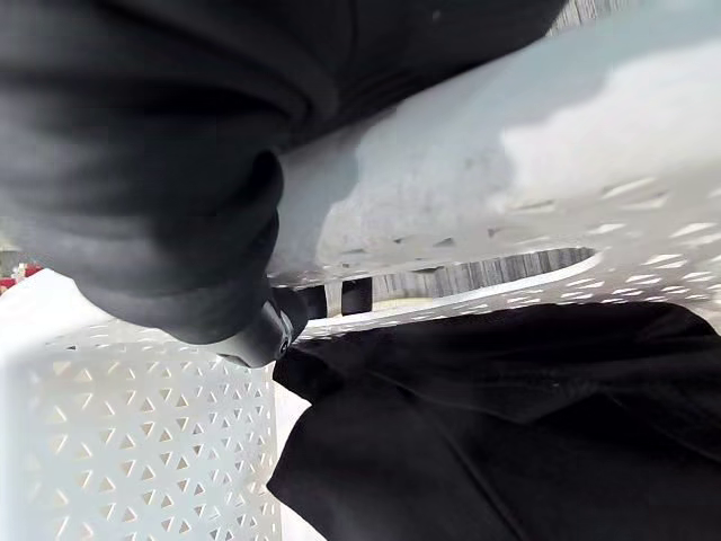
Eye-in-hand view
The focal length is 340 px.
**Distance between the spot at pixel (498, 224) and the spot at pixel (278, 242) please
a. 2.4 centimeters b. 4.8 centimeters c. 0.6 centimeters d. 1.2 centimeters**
b

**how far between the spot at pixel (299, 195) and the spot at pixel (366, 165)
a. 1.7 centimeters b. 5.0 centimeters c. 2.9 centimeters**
a

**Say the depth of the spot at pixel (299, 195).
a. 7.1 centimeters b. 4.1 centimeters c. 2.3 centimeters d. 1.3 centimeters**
a

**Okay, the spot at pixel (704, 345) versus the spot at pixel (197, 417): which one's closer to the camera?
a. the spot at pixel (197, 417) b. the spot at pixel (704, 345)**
b

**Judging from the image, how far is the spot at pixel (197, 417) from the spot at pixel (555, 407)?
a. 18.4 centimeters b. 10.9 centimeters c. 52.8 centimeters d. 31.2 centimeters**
a

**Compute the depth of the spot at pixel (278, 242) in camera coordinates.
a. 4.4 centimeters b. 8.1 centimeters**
b

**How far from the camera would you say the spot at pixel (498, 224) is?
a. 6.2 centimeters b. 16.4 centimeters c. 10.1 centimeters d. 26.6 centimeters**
a

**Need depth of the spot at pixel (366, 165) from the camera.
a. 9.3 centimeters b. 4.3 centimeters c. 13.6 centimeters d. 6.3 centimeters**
d

